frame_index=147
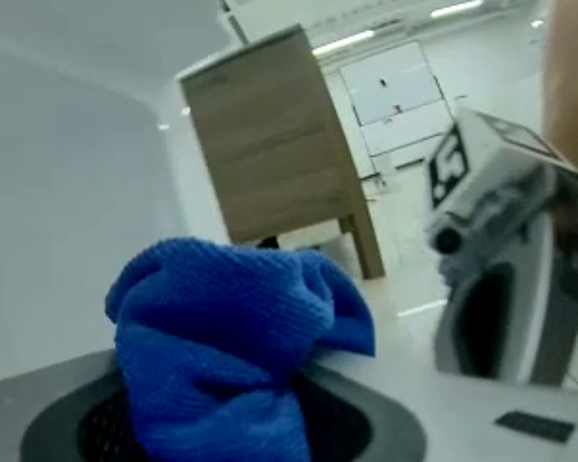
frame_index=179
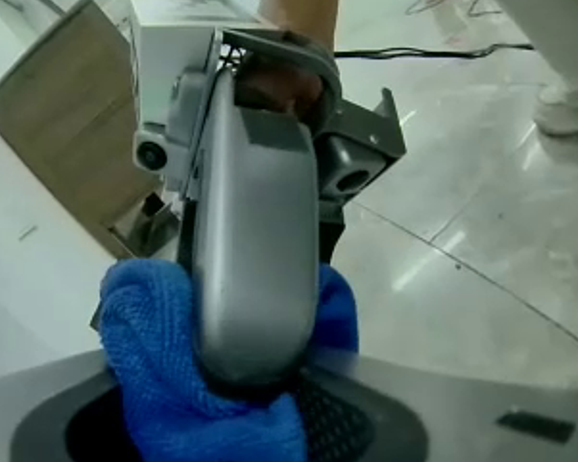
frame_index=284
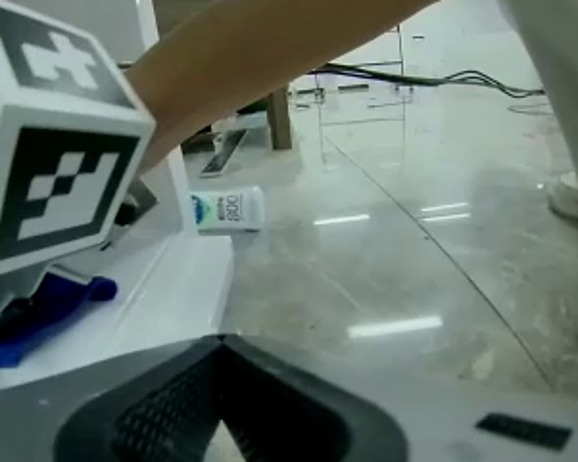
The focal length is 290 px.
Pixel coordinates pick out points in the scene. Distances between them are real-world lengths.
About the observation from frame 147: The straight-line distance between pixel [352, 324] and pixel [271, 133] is 747mm.
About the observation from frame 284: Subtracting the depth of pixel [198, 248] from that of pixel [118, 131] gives -207mm.
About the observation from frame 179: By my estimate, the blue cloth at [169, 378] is 60mm from the camera.
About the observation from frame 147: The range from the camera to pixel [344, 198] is 811mm.
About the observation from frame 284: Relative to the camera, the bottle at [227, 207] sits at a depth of 418mm.
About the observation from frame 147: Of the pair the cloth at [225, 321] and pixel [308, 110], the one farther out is pixel [308, 110].
